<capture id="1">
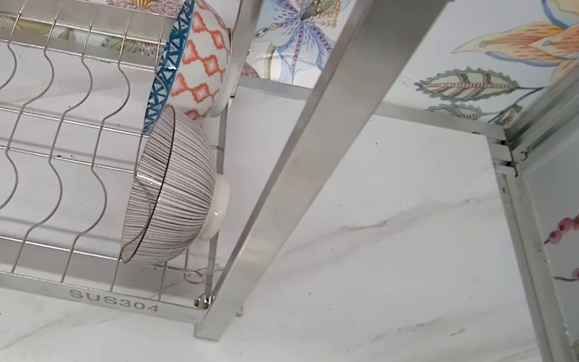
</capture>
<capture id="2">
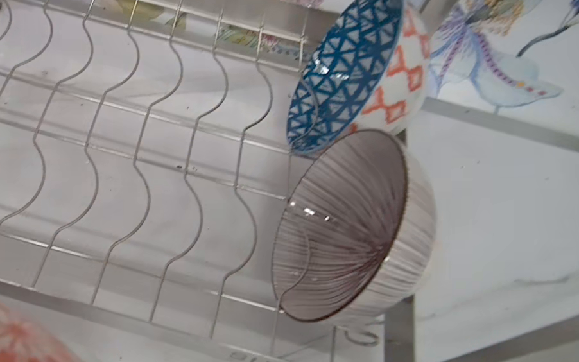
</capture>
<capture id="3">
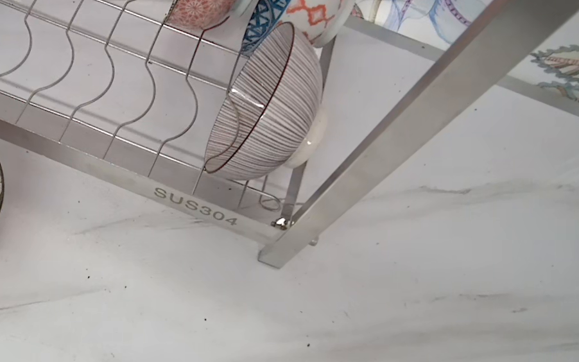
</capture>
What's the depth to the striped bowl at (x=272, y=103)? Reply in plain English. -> Roughly 286 mm.
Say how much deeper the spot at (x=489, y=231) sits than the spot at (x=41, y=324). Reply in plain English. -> By about 190 mm.
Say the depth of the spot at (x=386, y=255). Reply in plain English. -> About 423 mm.
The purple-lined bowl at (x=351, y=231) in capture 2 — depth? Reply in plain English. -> Around 312 mm.
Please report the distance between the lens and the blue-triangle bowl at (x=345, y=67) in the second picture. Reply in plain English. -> Maybe 389 mm.
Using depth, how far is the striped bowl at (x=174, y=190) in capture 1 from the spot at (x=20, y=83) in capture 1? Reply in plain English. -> Just about 283 mm.
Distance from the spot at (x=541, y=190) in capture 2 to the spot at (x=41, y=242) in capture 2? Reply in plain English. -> About 440 mm.
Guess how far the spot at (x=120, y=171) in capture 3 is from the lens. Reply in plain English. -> Its depth is about 298 mm.
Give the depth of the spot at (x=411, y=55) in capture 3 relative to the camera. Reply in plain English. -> The depth is 544 mm.
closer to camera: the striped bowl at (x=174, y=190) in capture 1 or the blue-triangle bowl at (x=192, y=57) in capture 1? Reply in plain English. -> The striped bowl, it seems.
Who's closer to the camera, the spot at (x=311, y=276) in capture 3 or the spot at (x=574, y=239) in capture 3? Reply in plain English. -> That would be the spot at (x=311, y=276) in capture 3.
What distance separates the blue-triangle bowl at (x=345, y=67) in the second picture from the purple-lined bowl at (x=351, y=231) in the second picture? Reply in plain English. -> Roughly 139 mm.
